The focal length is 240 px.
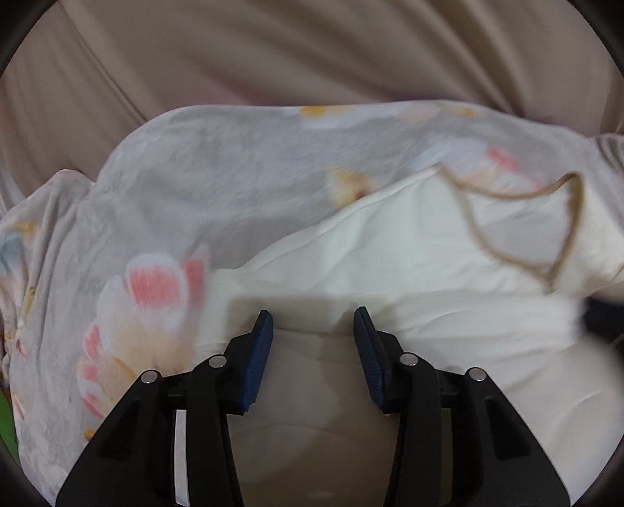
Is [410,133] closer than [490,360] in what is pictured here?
No

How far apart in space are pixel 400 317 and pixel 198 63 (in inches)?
14.08

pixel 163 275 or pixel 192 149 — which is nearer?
pixel 163 275

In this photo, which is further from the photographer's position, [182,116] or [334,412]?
[182,116]

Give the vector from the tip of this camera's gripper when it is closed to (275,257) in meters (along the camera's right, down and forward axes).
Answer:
(-0.020, -0.033, 0.007)

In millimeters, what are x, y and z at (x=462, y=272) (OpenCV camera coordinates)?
(87, 10, 120)

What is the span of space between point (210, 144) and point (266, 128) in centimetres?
6.9

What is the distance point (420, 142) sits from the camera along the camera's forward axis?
205mm

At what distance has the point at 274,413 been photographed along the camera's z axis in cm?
9.3

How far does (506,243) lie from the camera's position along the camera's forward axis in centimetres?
12.9

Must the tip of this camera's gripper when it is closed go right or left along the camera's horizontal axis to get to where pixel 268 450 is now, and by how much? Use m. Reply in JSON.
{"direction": "left", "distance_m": 0.019}

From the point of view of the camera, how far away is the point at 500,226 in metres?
0.139

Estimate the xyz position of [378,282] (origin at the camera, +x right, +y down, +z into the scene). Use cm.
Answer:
(3.6, 1.5, 12.5)

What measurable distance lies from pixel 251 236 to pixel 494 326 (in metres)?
0.177

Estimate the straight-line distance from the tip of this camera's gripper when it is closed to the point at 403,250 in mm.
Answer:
65

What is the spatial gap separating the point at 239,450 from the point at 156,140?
0.324 metres

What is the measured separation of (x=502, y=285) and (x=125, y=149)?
433 millimetres

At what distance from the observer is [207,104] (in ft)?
0.891

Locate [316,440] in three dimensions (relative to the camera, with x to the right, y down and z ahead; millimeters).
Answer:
(2, 81, 83)

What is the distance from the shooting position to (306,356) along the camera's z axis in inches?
4.35

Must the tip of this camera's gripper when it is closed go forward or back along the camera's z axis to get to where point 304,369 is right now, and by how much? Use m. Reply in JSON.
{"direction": "back", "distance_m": 0.024}

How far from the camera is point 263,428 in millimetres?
89

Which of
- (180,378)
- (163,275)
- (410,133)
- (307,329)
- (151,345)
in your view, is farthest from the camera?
(410,133)

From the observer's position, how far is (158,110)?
0.871 feet

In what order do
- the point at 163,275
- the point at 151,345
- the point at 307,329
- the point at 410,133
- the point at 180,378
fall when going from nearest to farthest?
the point at 180,378 < the point at 307,329 < the point at 151,345 < the point at 163,275 < the point at 410,133

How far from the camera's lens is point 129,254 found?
189 mm

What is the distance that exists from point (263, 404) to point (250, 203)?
6.36 inches
